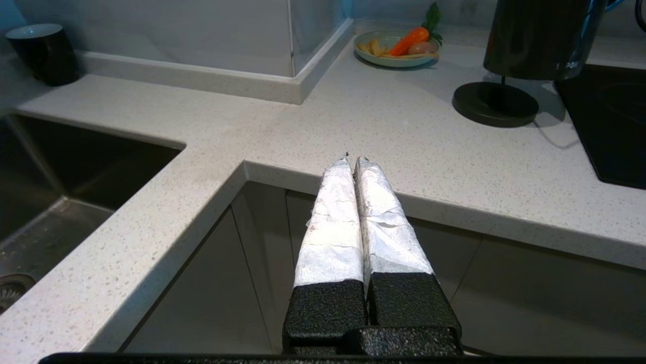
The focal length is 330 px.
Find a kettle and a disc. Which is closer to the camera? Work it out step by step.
Kettle: pixel (540, 35), depth ≈ 43.3 cm
Disc: pixel (494, 103), depth ≈ 55.8 cm
Depths: 43.3 < 55.8
Closer: kettle
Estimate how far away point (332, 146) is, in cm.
49.6
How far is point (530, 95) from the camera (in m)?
0.57
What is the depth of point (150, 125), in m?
0.55
